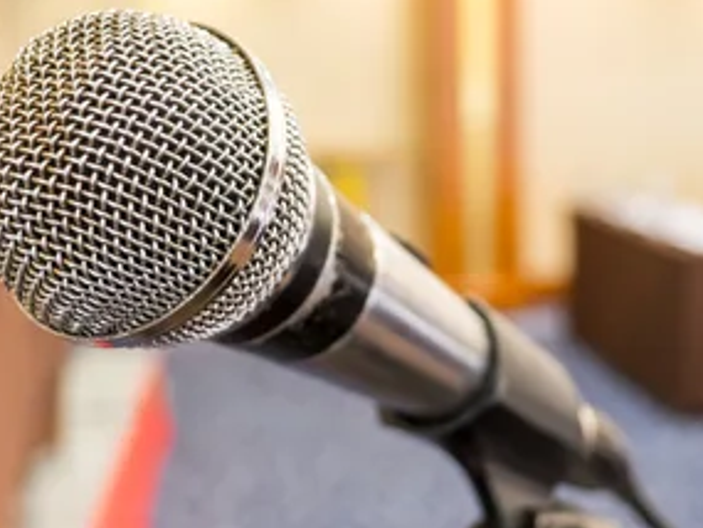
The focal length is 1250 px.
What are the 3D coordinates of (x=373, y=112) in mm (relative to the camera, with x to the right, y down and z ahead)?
(129, -882, 7264)

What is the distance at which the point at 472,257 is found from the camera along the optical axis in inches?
280

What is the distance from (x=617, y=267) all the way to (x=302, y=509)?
2.07 metres

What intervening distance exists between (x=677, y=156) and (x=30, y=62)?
722 centimetres

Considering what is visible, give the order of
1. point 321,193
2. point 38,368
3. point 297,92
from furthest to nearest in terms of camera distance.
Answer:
point 297,92 → point 38,368 → point 321,193

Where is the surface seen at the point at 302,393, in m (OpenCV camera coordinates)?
(-0.20, 0.53, 5.16)

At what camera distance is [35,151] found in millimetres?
448

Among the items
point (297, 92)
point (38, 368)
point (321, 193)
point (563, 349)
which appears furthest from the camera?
point (297, 92)

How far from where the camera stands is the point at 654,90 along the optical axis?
7305 millimetres

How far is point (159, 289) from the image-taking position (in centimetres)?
45

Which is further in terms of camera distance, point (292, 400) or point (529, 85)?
point (529, 85)

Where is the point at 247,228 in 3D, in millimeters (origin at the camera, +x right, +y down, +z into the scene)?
(-37, -13, 450)

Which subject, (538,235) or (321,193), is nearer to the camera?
(321,193)

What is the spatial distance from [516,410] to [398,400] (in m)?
0.07

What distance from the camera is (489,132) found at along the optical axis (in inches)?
276

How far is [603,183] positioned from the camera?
7322mm

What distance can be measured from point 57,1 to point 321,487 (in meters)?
4.13

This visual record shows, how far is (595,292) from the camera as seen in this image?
5507mm

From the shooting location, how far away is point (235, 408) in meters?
4.91

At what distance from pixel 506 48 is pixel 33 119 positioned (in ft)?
21.9

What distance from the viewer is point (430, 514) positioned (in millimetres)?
3690

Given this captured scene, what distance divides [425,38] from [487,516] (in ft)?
22.0

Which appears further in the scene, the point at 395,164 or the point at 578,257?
the point at 395,164
